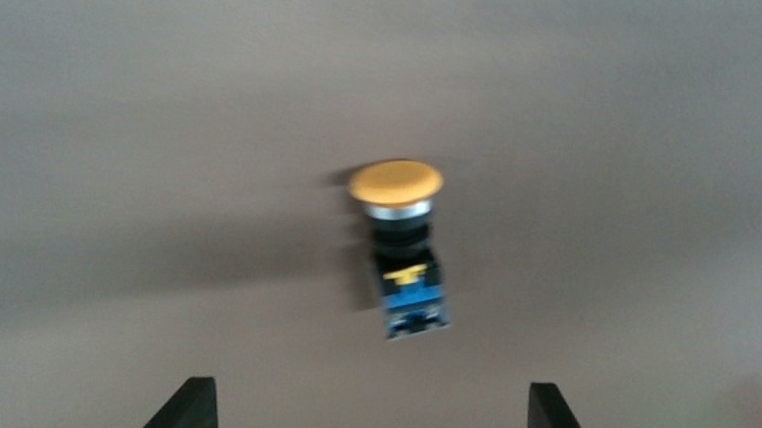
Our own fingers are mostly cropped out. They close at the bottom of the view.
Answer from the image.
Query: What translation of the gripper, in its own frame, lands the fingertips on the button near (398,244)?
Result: Right by 0.7 centimetres, up by 4.1 centimetres, forward by 7.5 centimetres
